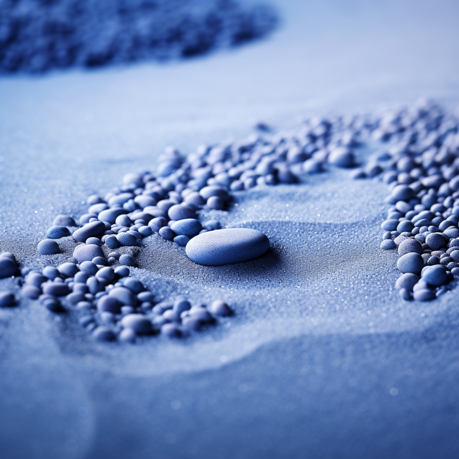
> Quick question, how long is the large oval pebble seen at (227, 246) (m)? A rough figure will do.
close to 0.05 m
> Compute the depth of the large oval pebble seen at (227, 246) in camera coordinates. (Unit: m) A rough figure will do.
I'd estimate 0.41 m.
